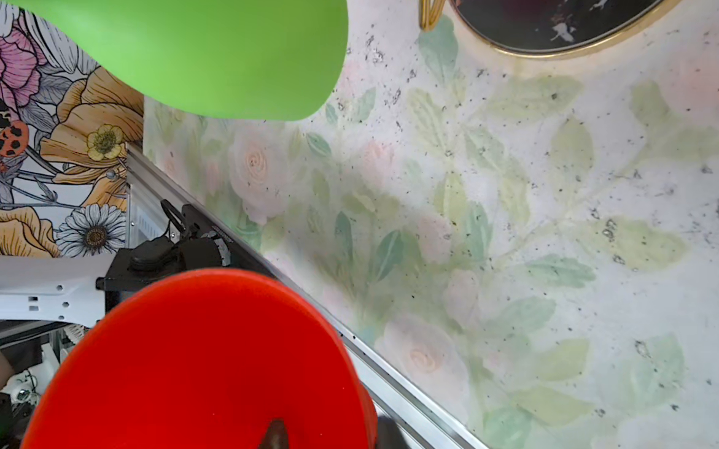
Roughly how far is the point at <400, 395> from the point at <290, 205> in the actual scene? About 20.9 cm
Can you estimate how far the point at <393, 286> is from the point at <535, 110>? About 18.0 cm
Give an estimate of the distance between the point at <428, 72> and the point at <58, 300>. About 41.2 cm
